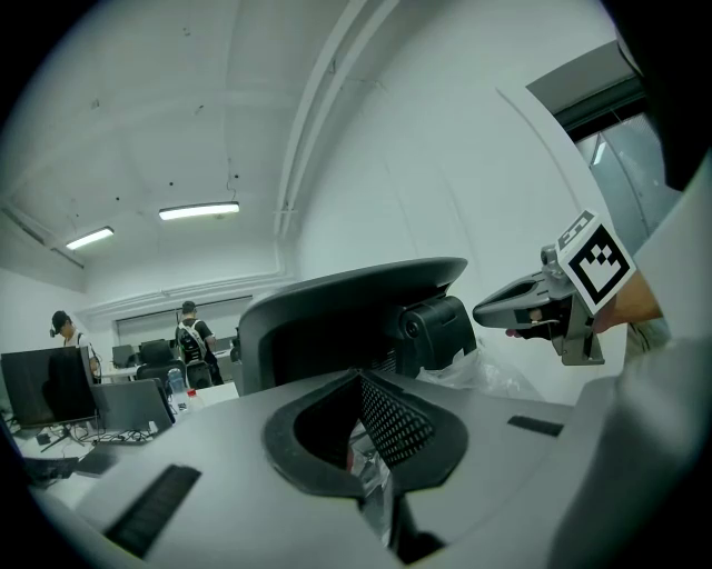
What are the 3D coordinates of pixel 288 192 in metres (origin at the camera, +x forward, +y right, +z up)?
(2.284, -1.047, 1.413)

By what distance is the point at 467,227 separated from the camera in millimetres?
676

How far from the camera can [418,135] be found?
29.57 inches

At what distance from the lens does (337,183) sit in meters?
1.664

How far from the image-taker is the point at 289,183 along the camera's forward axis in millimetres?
2161

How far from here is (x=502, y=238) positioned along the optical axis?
551mm

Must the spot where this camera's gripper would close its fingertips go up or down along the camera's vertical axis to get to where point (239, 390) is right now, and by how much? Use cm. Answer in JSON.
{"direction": "down", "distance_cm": 41.8}

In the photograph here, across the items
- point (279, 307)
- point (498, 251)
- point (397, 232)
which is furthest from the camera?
point (397, 232)

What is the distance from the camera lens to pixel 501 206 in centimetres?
52.4

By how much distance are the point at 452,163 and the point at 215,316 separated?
14.513ft

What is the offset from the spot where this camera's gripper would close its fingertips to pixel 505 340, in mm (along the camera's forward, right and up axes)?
(495, 676, -205)

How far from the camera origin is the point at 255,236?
3.239 metres

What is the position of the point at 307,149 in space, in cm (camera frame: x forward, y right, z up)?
(148.3, -53.2, 146.1)

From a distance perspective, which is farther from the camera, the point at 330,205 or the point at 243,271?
the point at 243,271

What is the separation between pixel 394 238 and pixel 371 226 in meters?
0.285

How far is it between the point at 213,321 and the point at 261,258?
5.838 ft

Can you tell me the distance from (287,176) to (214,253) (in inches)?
91.02

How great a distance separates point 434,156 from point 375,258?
817 mm

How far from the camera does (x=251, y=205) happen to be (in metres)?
2.754

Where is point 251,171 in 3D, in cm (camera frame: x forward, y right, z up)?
(208.4, -164.4, 177.5)

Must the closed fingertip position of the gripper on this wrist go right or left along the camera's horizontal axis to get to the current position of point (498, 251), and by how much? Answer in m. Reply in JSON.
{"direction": "right", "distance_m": 0.586}

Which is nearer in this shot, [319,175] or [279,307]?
[279,307]

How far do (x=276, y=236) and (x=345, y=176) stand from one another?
243.1 cm

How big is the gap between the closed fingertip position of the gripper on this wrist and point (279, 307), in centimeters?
7.0

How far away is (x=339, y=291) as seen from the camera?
110 mm

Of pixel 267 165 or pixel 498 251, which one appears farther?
pixel 267 165

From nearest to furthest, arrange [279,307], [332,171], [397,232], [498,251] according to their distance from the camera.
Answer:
[279,307] < [498,251] < [397,232] < [332,171]
